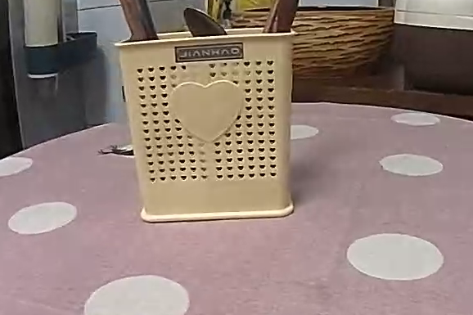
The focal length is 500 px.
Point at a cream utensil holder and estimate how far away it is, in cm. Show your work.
Pixel: (207, 101)
Opposite edges: (204, 37), (211, 219)
Apparent span = √((211 - 204)² + (219 - 37)²) = 182 px
True span ≈ 15.3 cm
Depth = focal length · true span / apparent span = 500 · 15.3 / 182 = 42.0 cm
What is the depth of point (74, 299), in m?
0.32
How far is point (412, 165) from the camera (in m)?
0.54
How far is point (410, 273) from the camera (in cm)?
34.0
